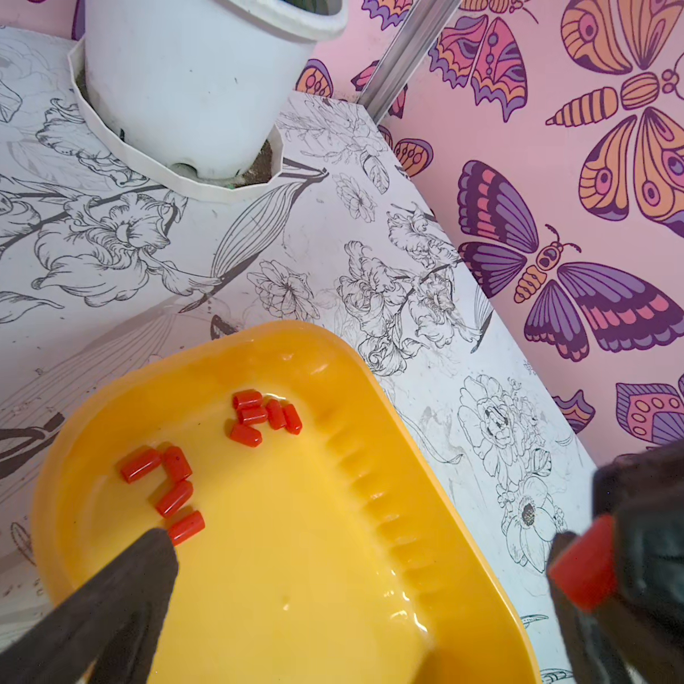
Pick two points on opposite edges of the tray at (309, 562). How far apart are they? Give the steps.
True size ≈ 18.9 cm
Edges: (33, 502), (450, 502)
Size in pixels = 450 - 33 = 417 px
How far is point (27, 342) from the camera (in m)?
0.20
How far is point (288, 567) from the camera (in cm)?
21.8
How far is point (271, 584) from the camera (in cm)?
20.9
